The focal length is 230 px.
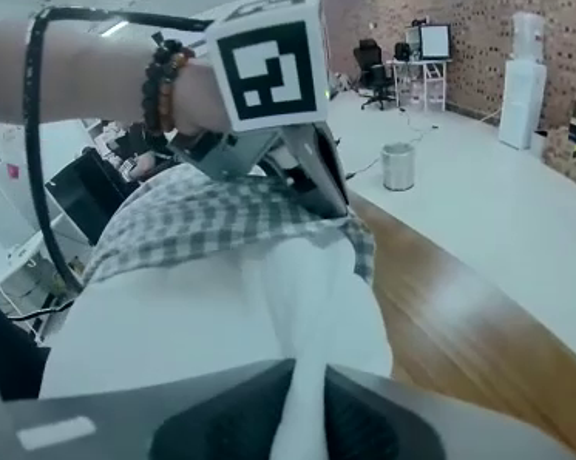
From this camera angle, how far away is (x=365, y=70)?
10.049 ft

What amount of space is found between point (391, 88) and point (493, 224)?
2870mm

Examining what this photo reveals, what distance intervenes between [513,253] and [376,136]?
1961mm

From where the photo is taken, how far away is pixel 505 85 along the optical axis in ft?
4.875

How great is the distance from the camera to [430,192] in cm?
157.0

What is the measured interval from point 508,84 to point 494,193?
1216 millimetres

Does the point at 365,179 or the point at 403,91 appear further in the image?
the point at 403,91

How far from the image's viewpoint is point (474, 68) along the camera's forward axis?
199.1 centimetres

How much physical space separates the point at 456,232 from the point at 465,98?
2.311 metres

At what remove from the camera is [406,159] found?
1.568m

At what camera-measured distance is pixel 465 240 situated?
1167mm

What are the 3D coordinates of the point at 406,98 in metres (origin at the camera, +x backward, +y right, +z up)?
(-2.891, 1.640, 1.909)

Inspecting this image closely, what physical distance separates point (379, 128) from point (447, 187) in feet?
4.735

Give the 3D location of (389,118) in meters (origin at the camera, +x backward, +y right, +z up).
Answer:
(-2.846, 1.331, 1.522)

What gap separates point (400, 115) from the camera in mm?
2833

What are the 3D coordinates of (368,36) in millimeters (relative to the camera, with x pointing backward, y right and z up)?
(-3401, 1324, 3453)

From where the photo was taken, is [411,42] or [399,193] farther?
[411,42]

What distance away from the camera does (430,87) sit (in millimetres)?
2538

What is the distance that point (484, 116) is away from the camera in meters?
2.127

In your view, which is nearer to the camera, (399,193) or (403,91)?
(399,193)

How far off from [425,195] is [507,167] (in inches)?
34.58
